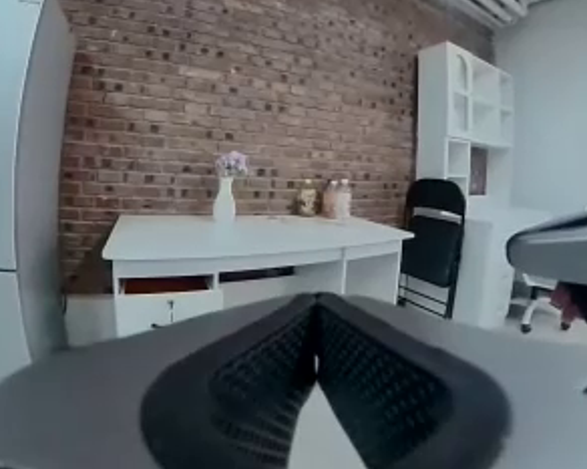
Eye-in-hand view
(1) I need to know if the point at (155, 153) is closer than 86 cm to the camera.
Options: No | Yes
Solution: No
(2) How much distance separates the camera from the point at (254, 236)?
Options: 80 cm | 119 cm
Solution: 119 cm
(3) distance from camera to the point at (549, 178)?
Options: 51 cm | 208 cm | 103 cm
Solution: 208 cm
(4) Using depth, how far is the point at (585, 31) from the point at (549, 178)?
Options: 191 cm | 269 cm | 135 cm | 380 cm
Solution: 135 cm
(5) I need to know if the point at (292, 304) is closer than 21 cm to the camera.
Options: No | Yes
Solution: Yes
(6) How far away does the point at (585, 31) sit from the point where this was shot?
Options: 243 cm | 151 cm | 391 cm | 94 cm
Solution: 151 cm
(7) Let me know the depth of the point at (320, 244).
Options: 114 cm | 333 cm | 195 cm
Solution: 114 cm
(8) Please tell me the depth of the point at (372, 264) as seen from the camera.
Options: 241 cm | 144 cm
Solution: 144 cm
